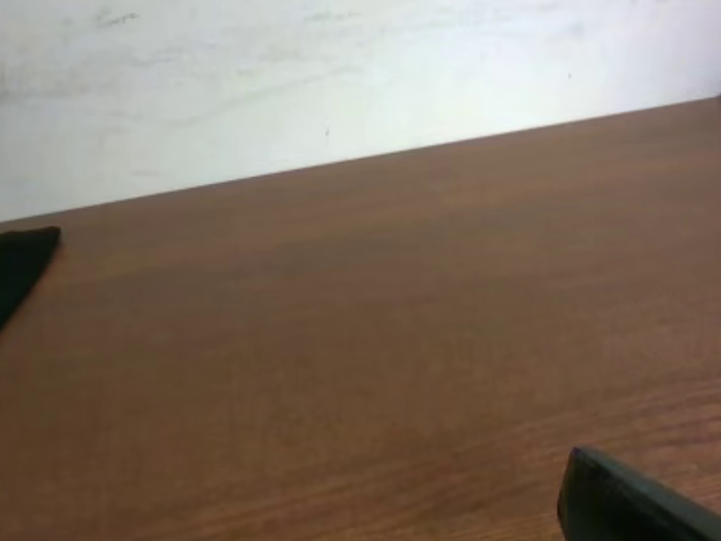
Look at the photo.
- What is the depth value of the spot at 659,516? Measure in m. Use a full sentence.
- The spot at 659,516 sits 0.078 metres from the camera.
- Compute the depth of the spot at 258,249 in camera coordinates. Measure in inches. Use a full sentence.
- From the lens, the spot at 258,249 is about 19.1 inches away.
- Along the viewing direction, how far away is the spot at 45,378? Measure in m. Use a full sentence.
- The spot at 45,378 lies at roughly 0.359 metres from the camera.
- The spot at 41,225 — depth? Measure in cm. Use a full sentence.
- The distance from the camera to the spot at 41,225 is 54.2 centimetres.
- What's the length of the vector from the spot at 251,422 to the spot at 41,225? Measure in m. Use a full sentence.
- The spot at 251,422 and the spot at 41,225 are 0.354 metres apart.
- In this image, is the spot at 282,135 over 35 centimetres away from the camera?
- yes
